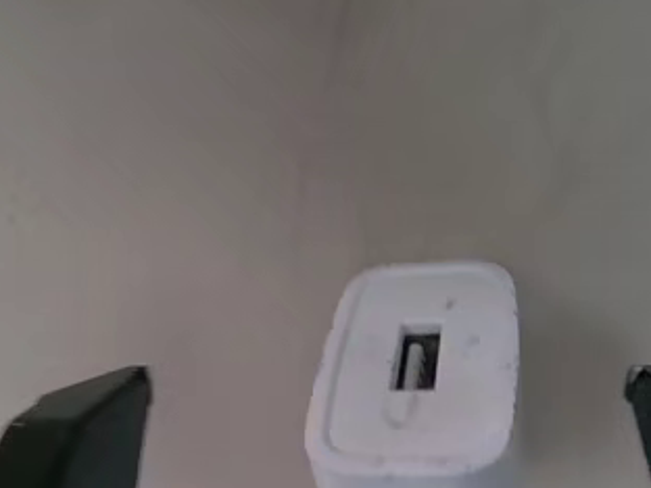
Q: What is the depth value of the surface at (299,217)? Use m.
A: about 0.115 meters
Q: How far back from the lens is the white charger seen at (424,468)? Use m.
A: about 0.088 meters
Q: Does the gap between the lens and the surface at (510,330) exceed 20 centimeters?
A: no
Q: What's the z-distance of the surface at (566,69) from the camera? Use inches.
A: about 3.9 inches
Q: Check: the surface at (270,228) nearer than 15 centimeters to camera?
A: yes
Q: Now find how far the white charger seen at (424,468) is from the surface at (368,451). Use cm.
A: about 0.7 centimeters
